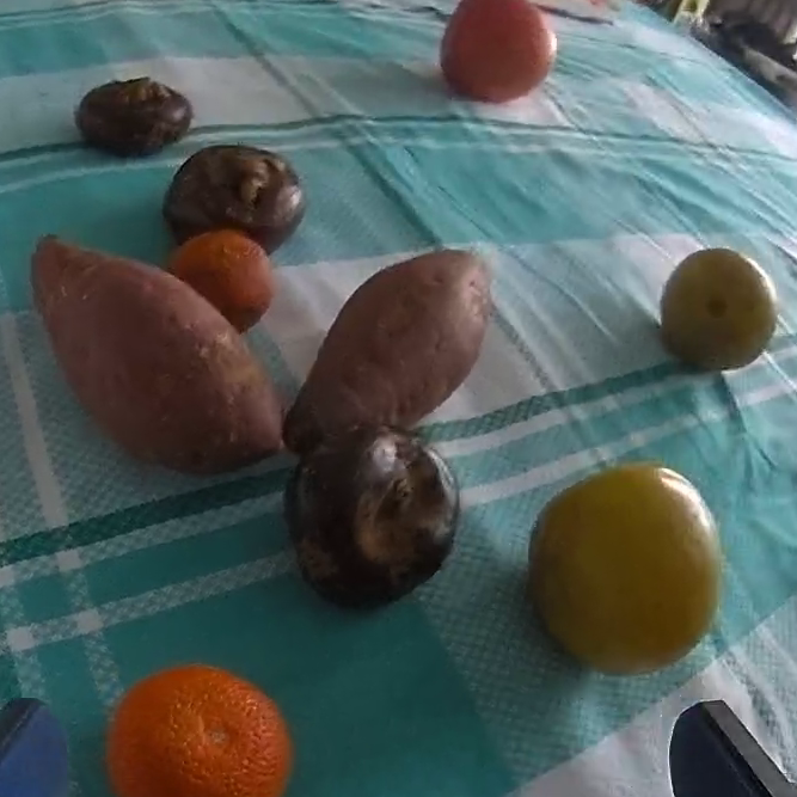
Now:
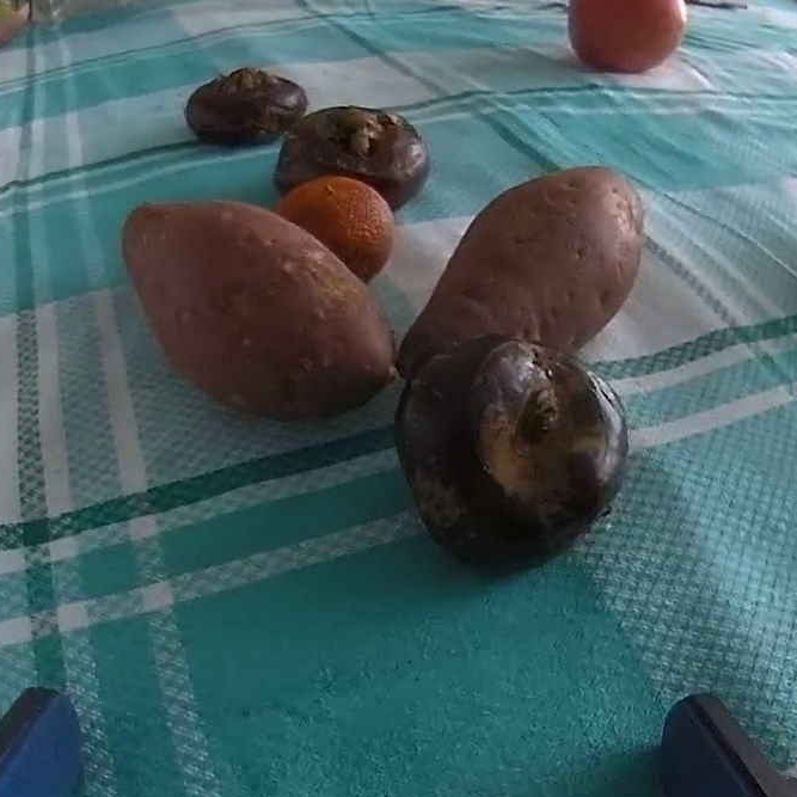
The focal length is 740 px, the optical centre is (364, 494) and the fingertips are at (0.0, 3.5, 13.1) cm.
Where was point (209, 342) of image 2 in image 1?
[129, 409]
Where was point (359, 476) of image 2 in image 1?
[242, 519]
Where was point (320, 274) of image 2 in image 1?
[229, 359]
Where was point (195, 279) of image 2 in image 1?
[117, 349]
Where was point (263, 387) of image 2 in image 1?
[175, 452]
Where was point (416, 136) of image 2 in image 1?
[295, 181]
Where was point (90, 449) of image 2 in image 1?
[12, 482]
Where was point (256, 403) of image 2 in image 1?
[165, 459]
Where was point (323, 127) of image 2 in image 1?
[215, 170]
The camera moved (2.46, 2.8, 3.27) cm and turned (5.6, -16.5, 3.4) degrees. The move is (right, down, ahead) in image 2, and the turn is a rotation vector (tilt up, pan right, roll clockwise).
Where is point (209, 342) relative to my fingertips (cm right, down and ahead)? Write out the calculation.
Same point in image 1: (129, 409)
Lens distortion: small
Corrected for the turn = (129, 409) rotated by (-5.6, 16.5, -3.4) degrees = (348, 492)
Parallax in y = 492 - 342 = 150 px
Pixels from centre = 492 - 494 = -2 px
Depth = (focal length * move down - pixels from centre * move ahead) / parallax = (740 * 2.8 - (-2) * 3.27) / 150 = (2072 - (-6.54)) / 150 = 2078.54 / 150 = 13.9 cm
Right of the camera = (x - centre x) * depth / focal length = (209 - 364) * 13.9 / 740 = -2.9 cm
Down from the camera = (y - centre y) * depth / focal length = (342 - 494) * 13.9 / 740 = -2.9 cm
From the fingertips = (right, down, depth) - fingertips = (-2.9, -2.9, 13.9) - (0.0, 3.5, 13.1) = (-2.9, -6.4, 0.8) cm
Between the fingers? no
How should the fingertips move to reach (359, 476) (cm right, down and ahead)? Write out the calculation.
Same point in image 1: (242, 519)
Lens distortion: small
Corrected for the turn = (242, 519) rotated by (-5.6, 16.5, -3.4) degrees = (460, 593)
Parallax in y = 593 - 476 = 117 px
Pixels from centre = 593 - 494 = 99 px
Depth = (focal length * move down - pixels from centre * move ahead) / parallax = (740 * 2.8 - 99 * 3.27) / 117 = (2072 - 323.73) / 117 = 1748.27 / 117 = 14.9 cm
Right of the camera = (x - centre x) * depth / focal length = (359 - 364) * 14.9 / 740 = -0.1 cm
Down from the camera = (y - centre y) * depth / focal length = (476 - 494) * 14.9 / 740 = -0.4 cm
From the fingertips = (right, down, depth) - fingertips = (-0.1, -0.4, 14.9) - (0.0, 3.5, 13.1) = (-0.1, -3.9, 1.8) cm
Between the fingers? no
